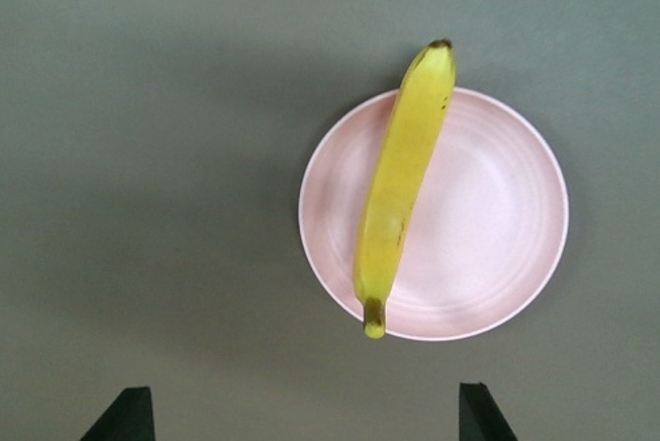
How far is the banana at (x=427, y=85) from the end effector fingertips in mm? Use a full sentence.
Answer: Measured from the fingertips, the banana is 214 millimetres away.
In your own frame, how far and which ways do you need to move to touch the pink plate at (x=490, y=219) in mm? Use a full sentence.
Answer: The move that takes the tool tip to the pink plate, in its own frame, is 126 millimetres right, 22 millimetres up and 230 millimetres forward.
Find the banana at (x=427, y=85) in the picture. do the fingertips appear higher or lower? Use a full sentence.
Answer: The fingertips are lower in the picture.
